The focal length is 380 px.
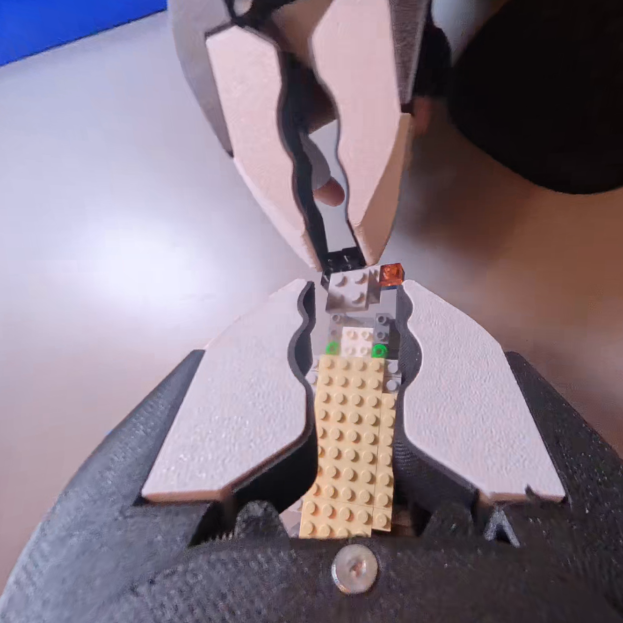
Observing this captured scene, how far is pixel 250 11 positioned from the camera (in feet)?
0.45

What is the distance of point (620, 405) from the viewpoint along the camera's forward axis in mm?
149

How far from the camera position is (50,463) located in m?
0.25

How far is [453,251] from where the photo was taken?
7.71 inches

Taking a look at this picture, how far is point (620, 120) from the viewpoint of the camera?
16.6 cm

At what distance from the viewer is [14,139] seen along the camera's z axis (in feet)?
1.19

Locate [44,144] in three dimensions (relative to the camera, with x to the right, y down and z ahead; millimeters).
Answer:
(-217, -139, 348)

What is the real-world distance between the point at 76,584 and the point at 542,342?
0.18 metres

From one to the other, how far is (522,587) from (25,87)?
0.50 metres

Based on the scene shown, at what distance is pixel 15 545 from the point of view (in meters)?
0.24

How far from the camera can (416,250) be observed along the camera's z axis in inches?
8.04

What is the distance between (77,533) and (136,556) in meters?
0.01

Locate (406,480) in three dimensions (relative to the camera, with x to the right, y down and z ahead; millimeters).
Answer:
(20, 34, 73)

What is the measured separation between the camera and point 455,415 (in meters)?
0.07

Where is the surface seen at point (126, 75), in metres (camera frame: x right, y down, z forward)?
(-0.148, -0.196, 0.337)
